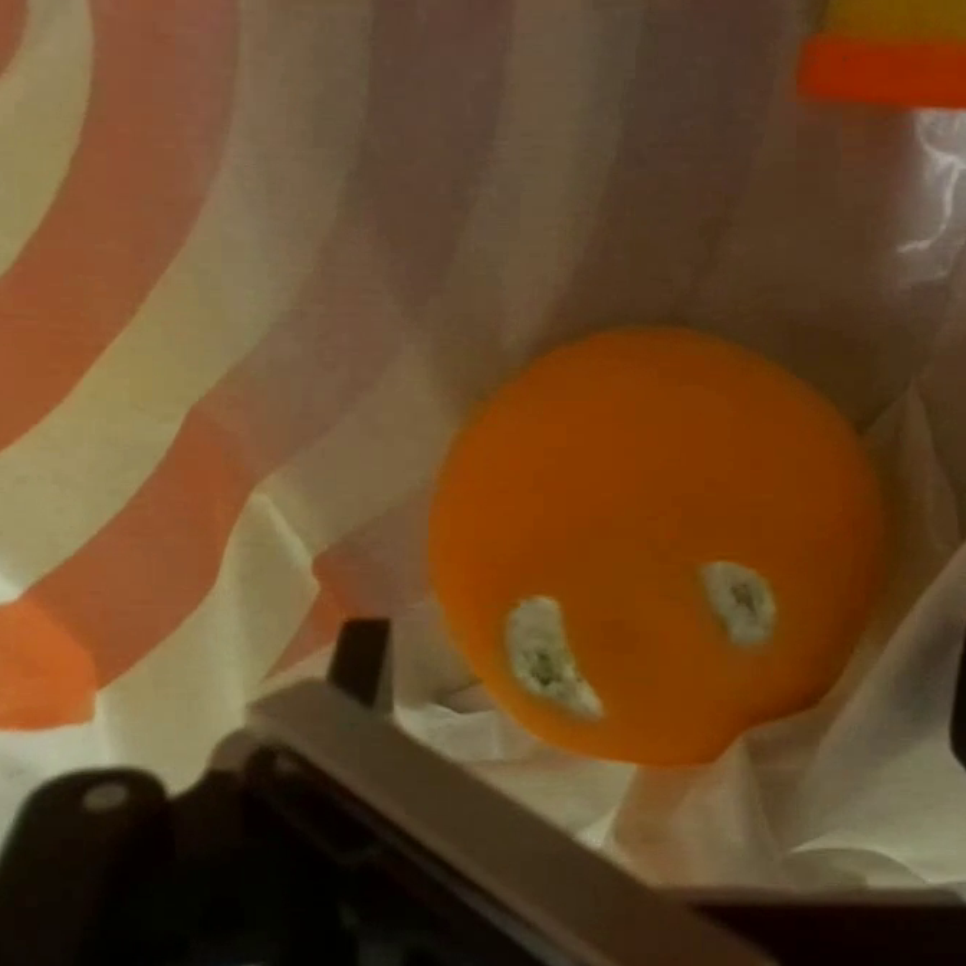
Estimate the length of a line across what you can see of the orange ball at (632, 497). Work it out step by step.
Actual size ~ 7.0 cm
Edge pixels: (553, 352), (755, 723)
Size in the image = sqrt((755 - 553)**2 + (723 - 352)**2) = 422 px
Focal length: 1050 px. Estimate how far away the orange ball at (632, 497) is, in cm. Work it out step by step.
Depth = focal length * actual size / size in the image = 1050 * 7.0 / 422 = 17.4 cm
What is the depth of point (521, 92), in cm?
17.2
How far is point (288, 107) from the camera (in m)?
0.179
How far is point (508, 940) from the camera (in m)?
0.081
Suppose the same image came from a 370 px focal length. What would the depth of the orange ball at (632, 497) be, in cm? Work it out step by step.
Depth = focal length * actual size / size in the image = 370 * 7.0 / 422 = 6.1 cm
